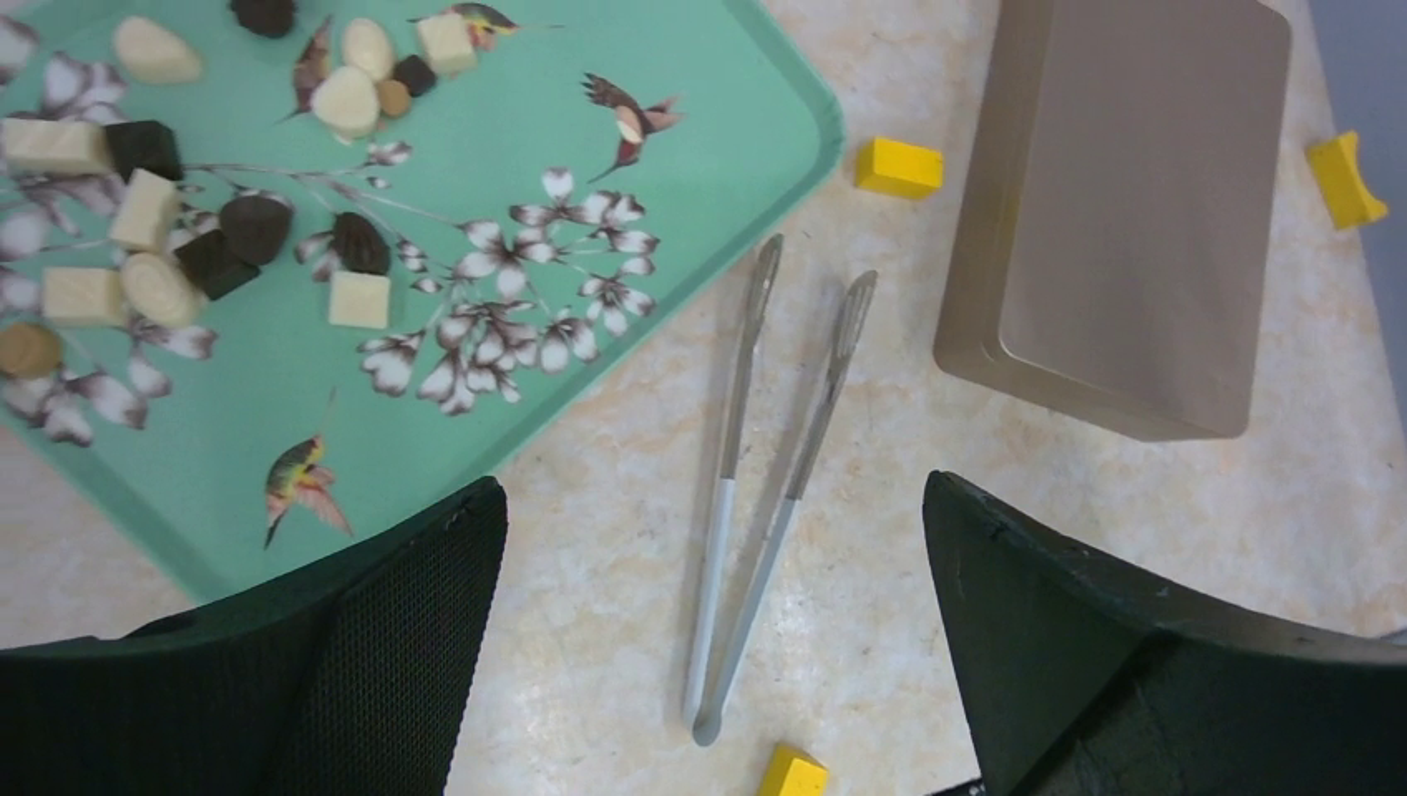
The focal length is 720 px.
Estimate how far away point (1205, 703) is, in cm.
6.3
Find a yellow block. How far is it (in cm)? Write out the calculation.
Pixel: (896, 166)
Endpoints: (856, 160), (941, 177)
Span in pixels = sqrt((941 - 856)**2 + (177 - 160)**2) = 87 px
Actual span ~ 5.6 cm
Depth = focal length * actual span / span in pixels = 720 * 5.6 / 87 = 46.3 cm
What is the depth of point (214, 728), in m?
0.06
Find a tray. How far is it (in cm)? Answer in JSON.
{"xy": [168, 415], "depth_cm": 34.4}
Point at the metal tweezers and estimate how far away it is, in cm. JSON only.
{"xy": [701, 713], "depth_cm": 40.6}
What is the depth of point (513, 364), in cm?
39.4
